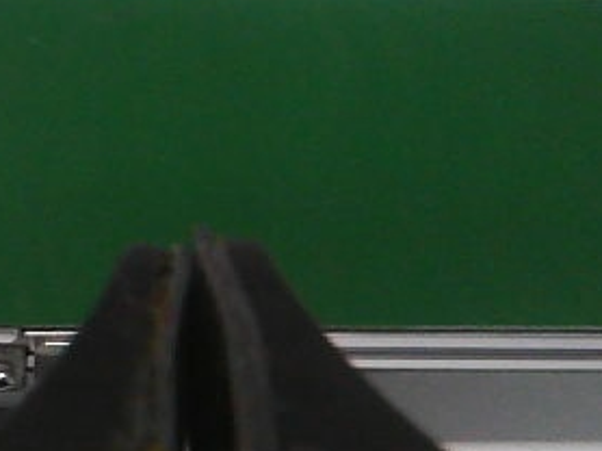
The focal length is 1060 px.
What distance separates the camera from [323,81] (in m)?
0.38

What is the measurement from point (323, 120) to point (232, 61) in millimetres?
40

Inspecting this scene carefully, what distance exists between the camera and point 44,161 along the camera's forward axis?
34.0 cm

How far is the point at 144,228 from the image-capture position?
0.33 meters

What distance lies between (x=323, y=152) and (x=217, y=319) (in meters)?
0.26

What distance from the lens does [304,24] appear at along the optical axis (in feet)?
1.30

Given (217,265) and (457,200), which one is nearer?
(217,265)

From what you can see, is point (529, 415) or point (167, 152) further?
point (529, 415)

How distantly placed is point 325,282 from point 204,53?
0.333 ft

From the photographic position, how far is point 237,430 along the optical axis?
87 mm

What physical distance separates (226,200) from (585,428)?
0.502ft

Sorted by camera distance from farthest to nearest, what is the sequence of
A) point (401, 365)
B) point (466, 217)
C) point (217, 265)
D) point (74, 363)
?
point (466, 217), point (401, 365), point (217, 265), point (74, 363)

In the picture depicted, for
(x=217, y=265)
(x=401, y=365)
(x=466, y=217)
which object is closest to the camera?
(x=217, y=265)

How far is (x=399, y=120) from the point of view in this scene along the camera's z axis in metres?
0.38

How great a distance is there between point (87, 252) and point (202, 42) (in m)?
0.10

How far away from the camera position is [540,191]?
0.37 metres

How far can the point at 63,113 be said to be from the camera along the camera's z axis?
35.3cm

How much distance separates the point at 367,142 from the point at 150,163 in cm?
7.5

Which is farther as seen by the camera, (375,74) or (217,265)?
(375,74)

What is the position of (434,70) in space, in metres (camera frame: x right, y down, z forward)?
(0.049, -0.057, 0.392)

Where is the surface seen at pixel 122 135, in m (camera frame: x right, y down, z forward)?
(-0.059, -0.029, 0.351)

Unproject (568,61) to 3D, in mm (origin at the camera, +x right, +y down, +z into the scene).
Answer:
(99, -61, 405)

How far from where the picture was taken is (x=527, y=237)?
0.35 metres
